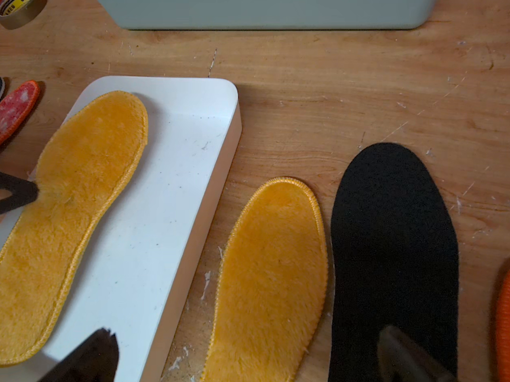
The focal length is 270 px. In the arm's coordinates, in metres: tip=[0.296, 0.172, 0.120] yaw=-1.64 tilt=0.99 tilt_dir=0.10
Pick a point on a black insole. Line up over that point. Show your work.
Black insole: pixel (395, 246)
Where the gripper would land: (284, 347)
Error right in the picture ~ 0.082 m
Error up in the picture ~ 0.058 m
Picture right, in the arm's axes = (cos(yaw), sin(yaw)) = (cos(-1.64), sin(-1.64)) = (-0.069, -0.998)
Picture up, in the arm's axes = (-sin(yaw), cos(yaw)) = (0.998, -0.069)
Move = error right * picture right + error up * picture up = 0.082 * (-0.069, -0.998) + 0.058 * (0.998, -0.069) = (0.052, -0.086) m
Goal = tip + move = (0.296, 0.172) + (0.052, -0.086) = (0.348, 0.086) m
Distance to move = sqrt(0.052**2 + (-0.086)**2) = 0.100 m
Lined up to begin with (within 0.02 m)? 0.100 >= 0.02, so no
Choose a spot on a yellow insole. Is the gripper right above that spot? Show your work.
Yellow insole: pixel (90, 156)
Where the gripper would land: (284, 347)
Error right in the picture ~ -0.174 m
Error up in the picture ~ 0.150 m
Picture right, in the arm's axes = (cos(yaw), sin(yaw)) = (cos(-1.64), sin(-1.64)) = (-0.069, -0.998)
Picture up, in the arm's axes = (-sin(yaw), cos(yaw)) = (0.998, -0.069)
Move = error right * picture right + error up * picture up = -0.174 * (-0.069, -0.998) + 0.150 * (0.998, -0.069) = (0.162, 0.163) m
Goal = tip + move = (0.296, 0.172) + (0.162, 0.163) = (0.458, 0.335) m
Distance to move = sqrt(0.162**2 + 0.163**2) = 0.230 m
Lined up (within 0.02 m)? 0.230 >= 0.02, so no
